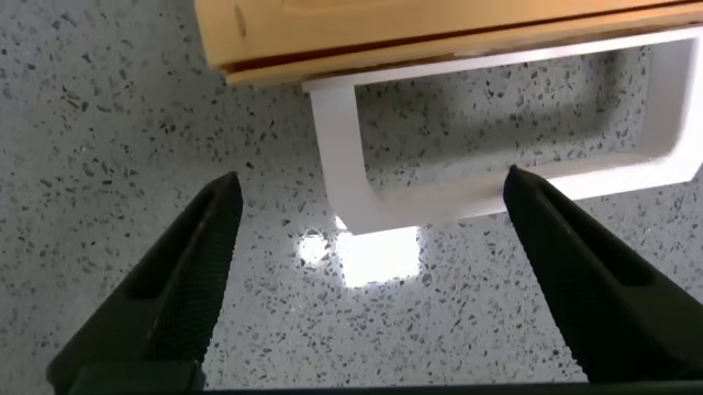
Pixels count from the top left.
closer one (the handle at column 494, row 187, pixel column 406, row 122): The handle at column 494, row 187
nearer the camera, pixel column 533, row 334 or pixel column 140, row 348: Pixel column 140, row 348
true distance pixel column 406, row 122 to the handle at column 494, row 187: 5.1 cm
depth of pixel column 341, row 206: 12.4 cm
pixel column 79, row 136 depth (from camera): 15.0 cm
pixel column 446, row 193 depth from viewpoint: 12.8 cm
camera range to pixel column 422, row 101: 15.8 cm
